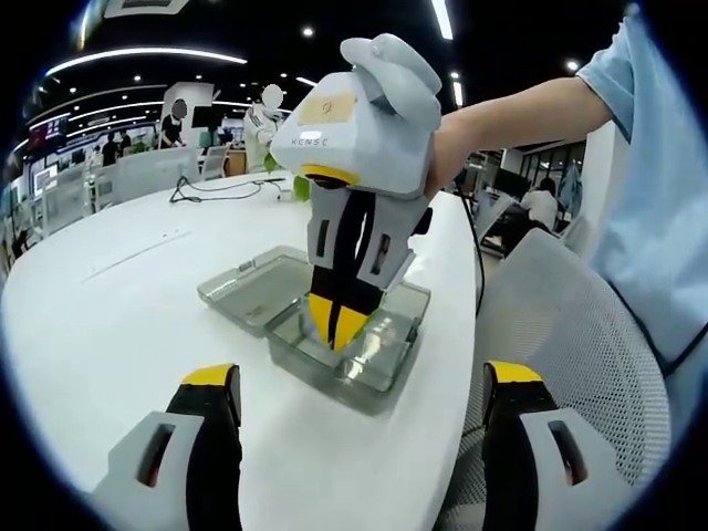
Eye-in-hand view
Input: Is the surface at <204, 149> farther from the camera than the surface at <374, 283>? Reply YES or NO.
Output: YES
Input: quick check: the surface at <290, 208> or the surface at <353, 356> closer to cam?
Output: The surface at <353, 356>, I think.
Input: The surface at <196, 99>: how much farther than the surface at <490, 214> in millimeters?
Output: I'd say 1851 mm.
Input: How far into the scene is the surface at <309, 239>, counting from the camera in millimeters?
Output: I'd estimate 173 mm.
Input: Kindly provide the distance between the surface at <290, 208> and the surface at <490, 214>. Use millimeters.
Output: Straight line: 1296 mm.
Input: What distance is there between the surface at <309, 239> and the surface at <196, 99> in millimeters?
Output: About 5950 mm apart.
